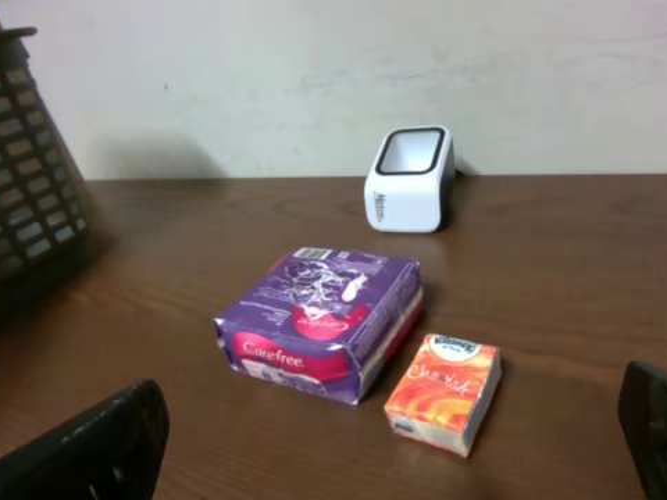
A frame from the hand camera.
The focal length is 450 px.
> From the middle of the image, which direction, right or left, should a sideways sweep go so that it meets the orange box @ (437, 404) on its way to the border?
right
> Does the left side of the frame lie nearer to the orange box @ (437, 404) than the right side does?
no
